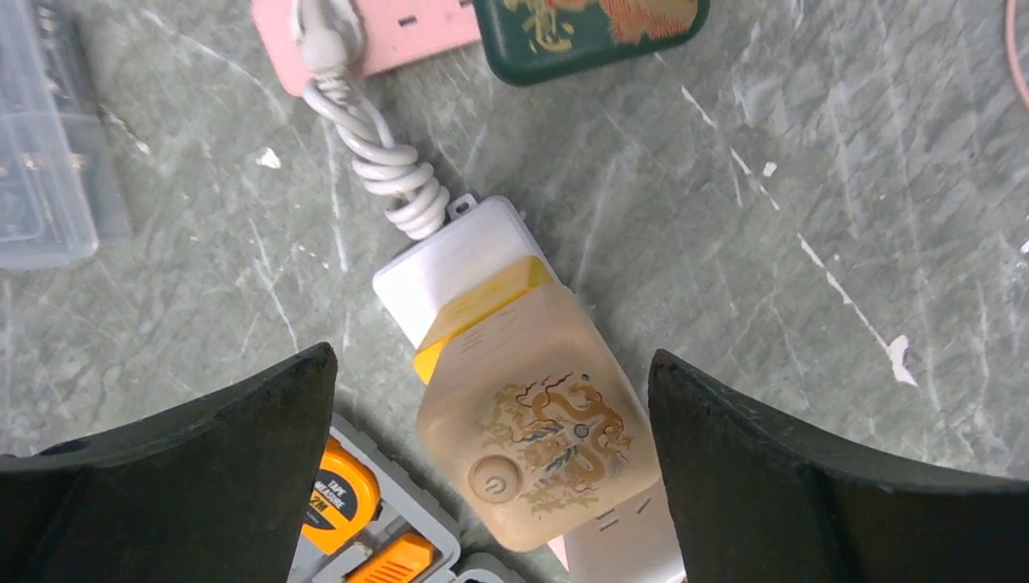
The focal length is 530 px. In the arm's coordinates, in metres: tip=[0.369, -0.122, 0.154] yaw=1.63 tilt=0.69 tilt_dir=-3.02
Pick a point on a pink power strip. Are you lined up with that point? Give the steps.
Pink power strip: at (416, 29)
Going straight down, the gripper lands at: (491, 356)
Offset right in the picture: about -0.044 m
Offset up in the picture: about 0.117 m
Picture right, in the arm's axes = (cos(yaw), sin(yaw)) = (cos(1.63), sin(1.63)) = (-0.059, 0.998)
Picture up, in the arm's axes = (-sin(yaw), cos(yaw)) = (-0.998, -0.059)
Move = offset right * picture right + offset up * picture up = -0.044 * (-0.059, 0.998) + 0.117 * (-0.998, -0.059) = (-0.114, -0.051) m
Goal = tip + move = (0.369, -0.122) + (-0.114, -0.051) = (0.255, -0.173) m
Length of the move = sqrt((-0.114)^2 + (-0.051)^2) = 0.125 m
Lined up (within 0.02 m)? 0.125 >= 0.02, so no
